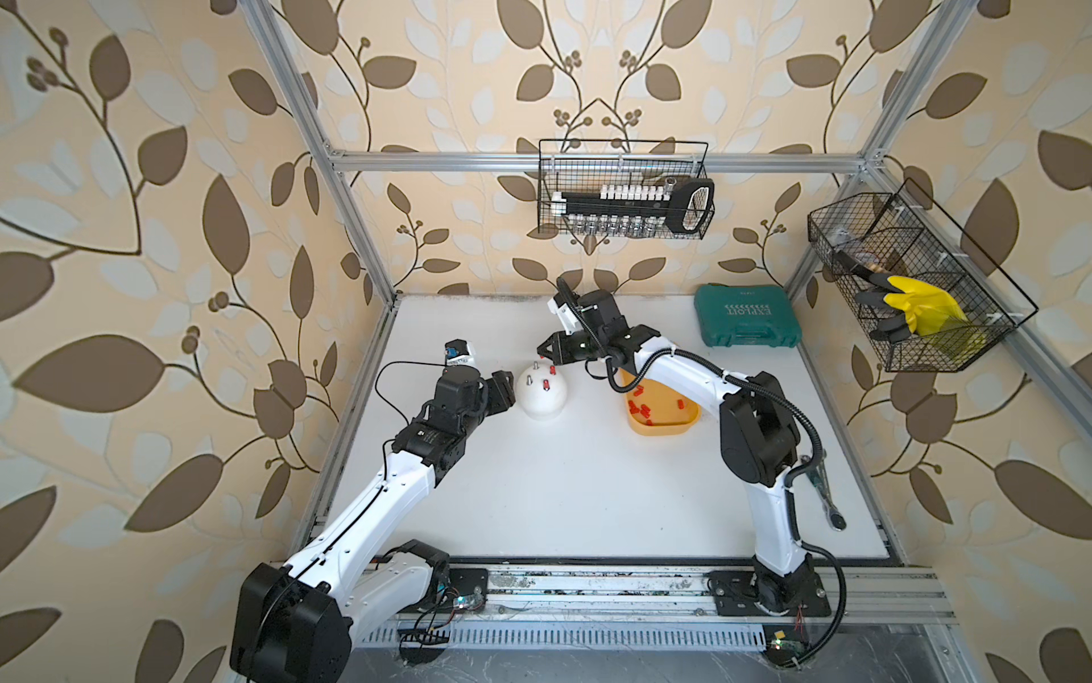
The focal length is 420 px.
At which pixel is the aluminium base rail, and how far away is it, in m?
(521, 608), 0.737 m
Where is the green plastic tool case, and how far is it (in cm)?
(729, 315), 112.5 cm
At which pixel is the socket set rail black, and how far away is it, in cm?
(685, 206), 85.6 cm
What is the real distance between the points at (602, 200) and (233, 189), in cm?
64.2
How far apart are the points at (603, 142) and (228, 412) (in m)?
0.876
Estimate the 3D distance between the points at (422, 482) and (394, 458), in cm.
5.0
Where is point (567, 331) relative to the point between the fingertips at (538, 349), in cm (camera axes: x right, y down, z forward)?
6.2, -3.8, -8.4
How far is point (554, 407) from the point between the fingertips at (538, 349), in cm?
13.4
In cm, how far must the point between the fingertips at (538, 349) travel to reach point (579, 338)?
13.6
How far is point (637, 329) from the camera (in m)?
0.725
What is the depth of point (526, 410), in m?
0.961
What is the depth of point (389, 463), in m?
0.536
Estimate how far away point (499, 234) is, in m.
1.105
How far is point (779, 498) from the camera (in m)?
0.580
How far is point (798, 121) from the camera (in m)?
0.881
